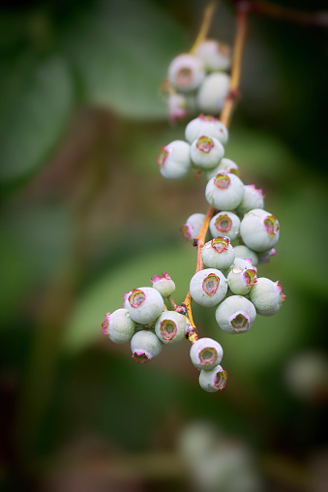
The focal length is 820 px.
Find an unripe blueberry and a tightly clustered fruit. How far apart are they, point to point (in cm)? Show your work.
Unripe blueberry: at (259, 230), depth: about 20.4 cm
Tightly clustered fruit: at (218, 261), depth: about 19.4 cm
Offset in the image plane: about 1.3 cm
Depth offset = 20.4 - 19.4 = 1.0 cm
Total distance = sqrt(offset in the image plane^2 + depth offset^2) = sqrt(1.3^2 + 1.0^2) = 1.6 cm
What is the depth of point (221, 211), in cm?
21.5
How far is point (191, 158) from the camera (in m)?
0.223
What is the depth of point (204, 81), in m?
0.270
